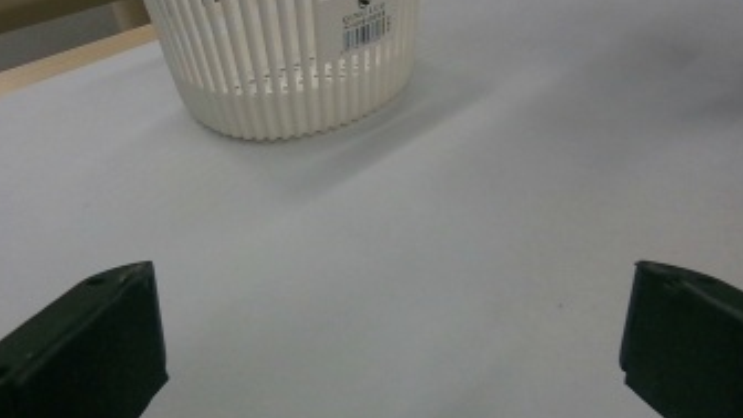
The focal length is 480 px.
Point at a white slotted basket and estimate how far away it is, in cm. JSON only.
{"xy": [290, 54], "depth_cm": 23.2}
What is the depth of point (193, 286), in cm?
20.0
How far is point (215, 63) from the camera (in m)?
0.237
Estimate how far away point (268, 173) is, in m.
0.253
